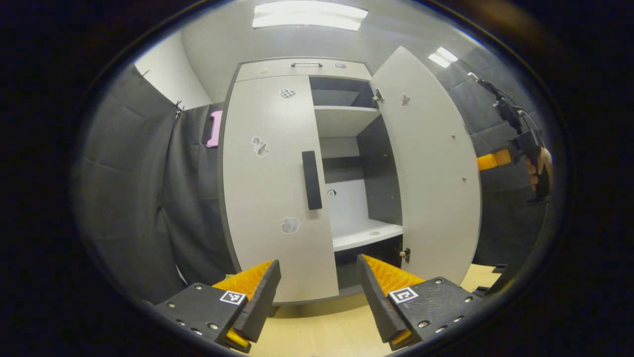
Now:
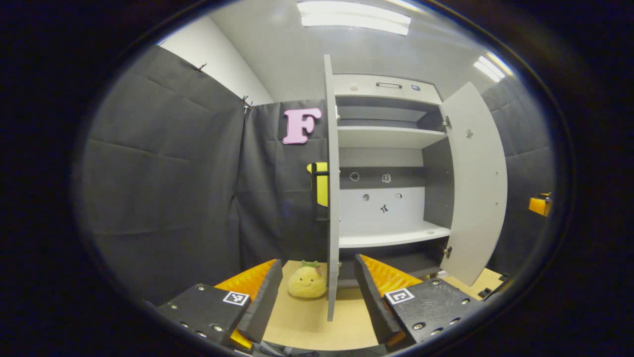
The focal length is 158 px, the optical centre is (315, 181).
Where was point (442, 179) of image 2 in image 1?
[378, 165]
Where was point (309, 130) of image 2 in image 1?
hidden
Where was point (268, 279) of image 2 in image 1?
on the gripper
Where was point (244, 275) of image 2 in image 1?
on the gripper
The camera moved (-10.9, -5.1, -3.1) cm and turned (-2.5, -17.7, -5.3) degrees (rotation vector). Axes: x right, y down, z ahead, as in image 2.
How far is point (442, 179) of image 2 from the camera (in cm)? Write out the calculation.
Same point in image 1: (378, 165)
Lens distortion: too large to triangulate
Estimated depth ≈ 49.8 cm
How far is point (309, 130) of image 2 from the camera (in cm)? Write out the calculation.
Same point in image 1: hidden, so can't triangulate
Estimated depth ≈ 110.7 cm
